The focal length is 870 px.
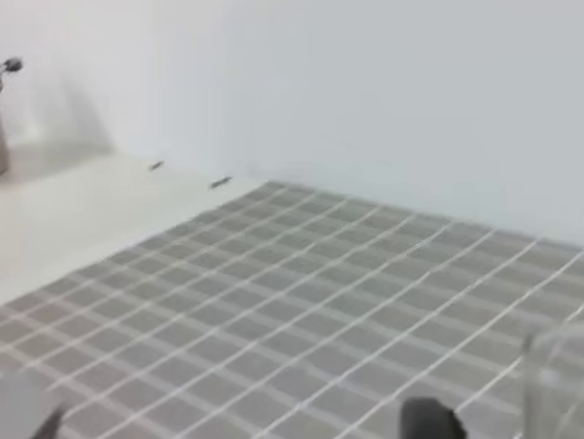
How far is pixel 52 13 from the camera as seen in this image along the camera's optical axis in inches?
51.71

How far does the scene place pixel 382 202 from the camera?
964mm

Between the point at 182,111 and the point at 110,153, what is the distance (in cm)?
18.7

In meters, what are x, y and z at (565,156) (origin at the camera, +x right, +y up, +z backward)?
(0.244, 0.055, -0.787)

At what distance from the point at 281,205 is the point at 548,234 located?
305mm

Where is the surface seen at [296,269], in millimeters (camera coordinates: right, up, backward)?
(4, -47, -830)

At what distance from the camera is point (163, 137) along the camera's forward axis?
1226 millimetres

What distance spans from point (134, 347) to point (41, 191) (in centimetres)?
51.0

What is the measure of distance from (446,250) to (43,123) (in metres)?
0.851

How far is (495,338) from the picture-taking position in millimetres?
666

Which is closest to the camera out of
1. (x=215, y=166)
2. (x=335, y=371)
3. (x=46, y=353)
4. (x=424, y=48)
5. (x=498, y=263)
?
(x=335, y=371)

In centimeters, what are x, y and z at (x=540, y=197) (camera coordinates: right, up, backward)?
(23.1, 2.1, -82.0)

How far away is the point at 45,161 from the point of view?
4.274 feet

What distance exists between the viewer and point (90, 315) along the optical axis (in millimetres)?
784

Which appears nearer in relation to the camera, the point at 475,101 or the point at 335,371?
the point at 335,371

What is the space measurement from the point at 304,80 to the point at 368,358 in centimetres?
42.1

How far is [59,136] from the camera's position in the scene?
1.427m

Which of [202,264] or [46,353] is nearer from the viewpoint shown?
[46,353]

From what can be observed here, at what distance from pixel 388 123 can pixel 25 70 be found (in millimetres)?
748

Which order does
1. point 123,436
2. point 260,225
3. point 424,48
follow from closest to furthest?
point 123,436, point 424,48, point 260,225

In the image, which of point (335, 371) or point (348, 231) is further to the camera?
point (348, 231)

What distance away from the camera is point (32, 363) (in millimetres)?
712

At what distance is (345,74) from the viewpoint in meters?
0.942
